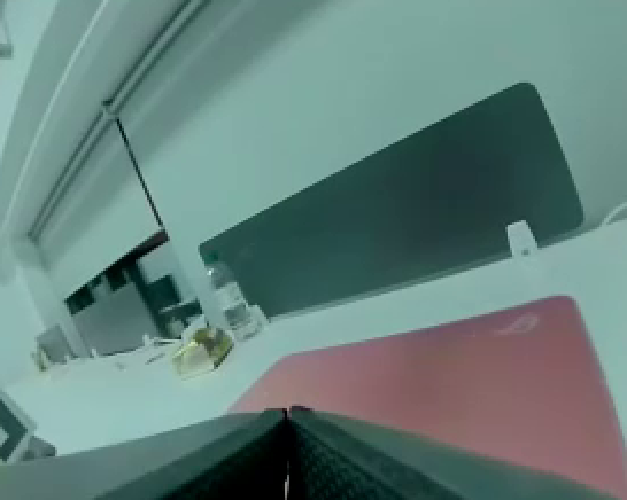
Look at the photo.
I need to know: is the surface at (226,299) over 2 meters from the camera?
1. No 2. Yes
1

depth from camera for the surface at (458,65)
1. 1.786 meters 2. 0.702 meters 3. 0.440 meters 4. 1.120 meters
2

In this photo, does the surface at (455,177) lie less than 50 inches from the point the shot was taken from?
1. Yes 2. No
1

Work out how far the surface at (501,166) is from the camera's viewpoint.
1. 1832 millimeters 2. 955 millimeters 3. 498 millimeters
3

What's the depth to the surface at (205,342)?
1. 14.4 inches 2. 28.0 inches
2

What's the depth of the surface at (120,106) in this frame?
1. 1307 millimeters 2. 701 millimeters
1

